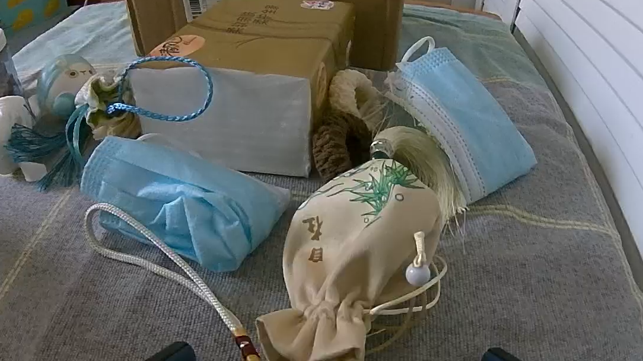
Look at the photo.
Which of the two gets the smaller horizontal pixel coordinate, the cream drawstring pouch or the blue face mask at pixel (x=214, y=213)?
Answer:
the blue face mask
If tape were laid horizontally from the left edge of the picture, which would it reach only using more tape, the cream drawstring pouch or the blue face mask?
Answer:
the cream drawstring pouch
